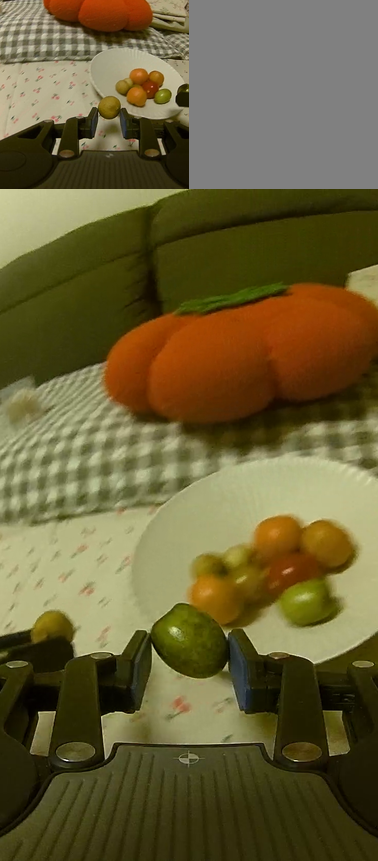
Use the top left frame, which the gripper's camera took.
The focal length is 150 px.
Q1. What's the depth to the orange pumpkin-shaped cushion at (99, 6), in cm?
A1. That's 32.0 cm.

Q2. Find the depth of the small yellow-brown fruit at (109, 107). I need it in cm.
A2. Looks like 14.1 cm.

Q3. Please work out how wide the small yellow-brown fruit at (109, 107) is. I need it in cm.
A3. Best guess: 2.3 cm.

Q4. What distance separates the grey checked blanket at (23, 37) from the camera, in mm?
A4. Depth: 301 mm.

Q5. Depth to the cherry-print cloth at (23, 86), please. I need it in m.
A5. It's about 0.253 m away.

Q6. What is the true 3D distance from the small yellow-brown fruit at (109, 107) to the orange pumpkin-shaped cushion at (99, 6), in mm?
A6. About 268 mm.

